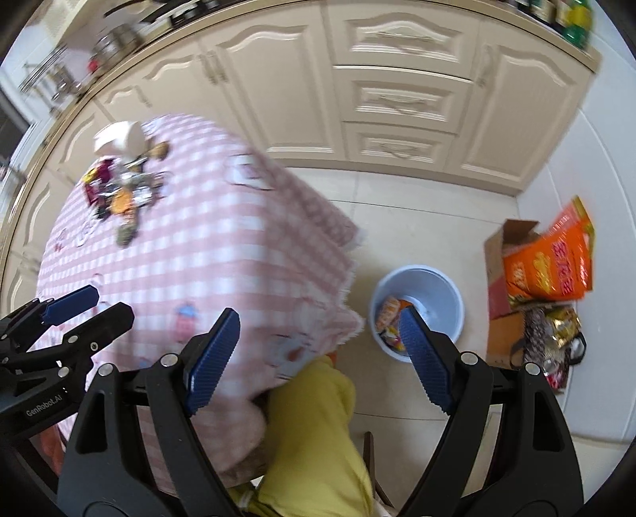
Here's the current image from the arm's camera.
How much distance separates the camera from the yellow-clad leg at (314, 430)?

~275 millimeters.

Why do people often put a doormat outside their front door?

To wipe dirt off shoes

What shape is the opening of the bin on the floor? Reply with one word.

Round

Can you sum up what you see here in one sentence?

I see a kitchen with cream cabinets, a table covered by a pink and white checked cloth with small items on it, a light blue bin on the tiled floor, and a cardboard box of packets by the wall.

